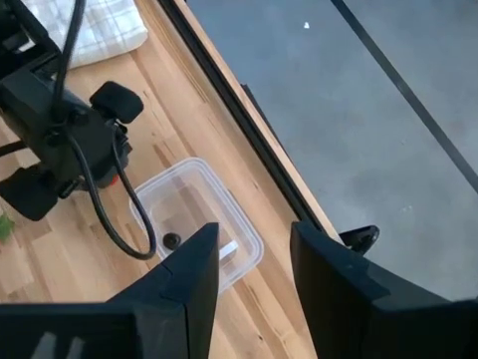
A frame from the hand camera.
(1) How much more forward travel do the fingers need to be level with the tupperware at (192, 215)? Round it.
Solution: 34 cm ahead.
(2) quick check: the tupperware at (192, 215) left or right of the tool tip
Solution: Hmm, left.
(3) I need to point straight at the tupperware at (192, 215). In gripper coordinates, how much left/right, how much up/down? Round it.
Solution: Shift 6 cm left and 16 cm down.
